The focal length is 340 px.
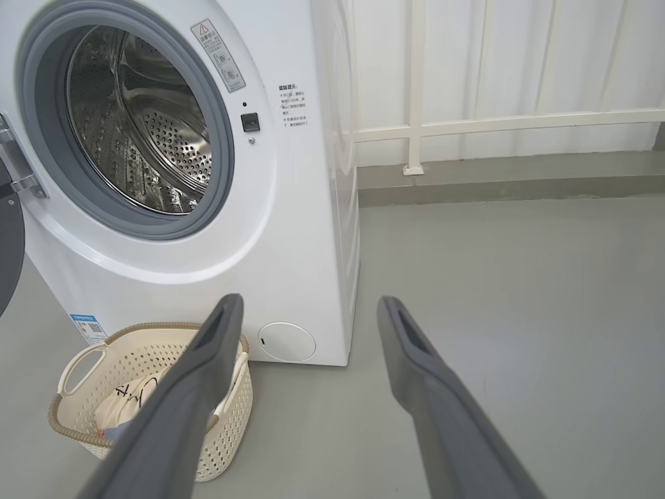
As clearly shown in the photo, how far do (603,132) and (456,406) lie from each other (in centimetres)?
155.4

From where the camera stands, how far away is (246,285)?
55.2 cm

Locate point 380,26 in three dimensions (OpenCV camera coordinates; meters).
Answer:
(0.149, -0.696, 1.083)

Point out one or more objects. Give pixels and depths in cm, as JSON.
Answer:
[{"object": "basket", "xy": [86, 416], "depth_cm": 51.3}]

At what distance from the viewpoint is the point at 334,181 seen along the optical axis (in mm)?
475

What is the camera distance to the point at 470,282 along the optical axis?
0.845 metres

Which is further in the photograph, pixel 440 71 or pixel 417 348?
pixel 440 71

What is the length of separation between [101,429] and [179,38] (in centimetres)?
57.5

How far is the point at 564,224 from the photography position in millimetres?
1030

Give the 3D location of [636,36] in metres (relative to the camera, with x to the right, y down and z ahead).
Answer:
(0.879, -0.617, 1.031)

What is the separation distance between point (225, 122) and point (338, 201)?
0.184m

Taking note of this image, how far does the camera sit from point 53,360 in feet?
2.400

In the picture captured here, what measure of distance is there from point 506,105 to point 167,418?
1367mm

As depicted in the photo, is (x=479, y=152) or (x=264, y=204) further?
(x=479, y=152)

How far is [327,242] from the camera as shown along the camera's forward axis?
0.488 meters

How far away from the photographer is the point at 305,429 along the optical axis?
55.8 cm

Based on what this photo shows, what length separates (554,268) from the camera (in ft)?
2.816

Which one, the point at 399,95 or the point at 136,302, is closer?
the point at 136,302
